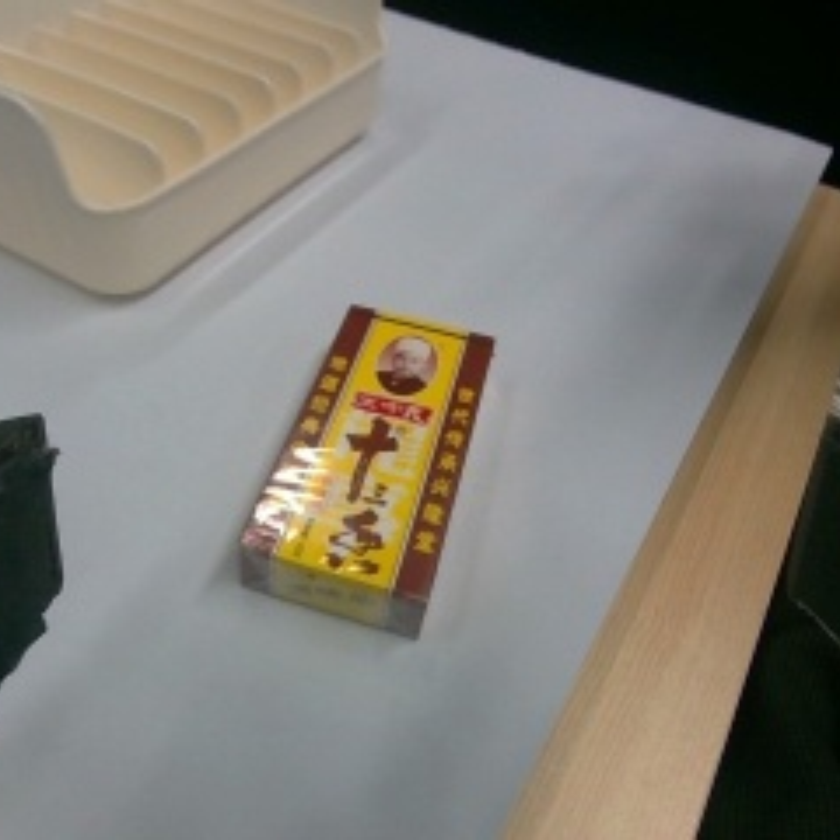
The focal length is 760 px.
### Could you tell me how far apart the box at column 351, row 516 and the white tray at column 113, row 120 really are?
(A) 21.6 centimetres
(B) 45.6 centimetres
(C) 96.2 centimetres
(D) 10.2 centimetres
A

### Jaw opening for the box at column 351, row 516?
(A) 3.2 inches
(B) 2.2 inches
B

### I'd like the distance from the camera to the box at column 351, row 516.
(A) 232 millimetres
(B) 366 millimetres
A

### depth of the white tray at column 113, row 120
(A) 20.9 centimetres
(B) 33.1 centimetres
B

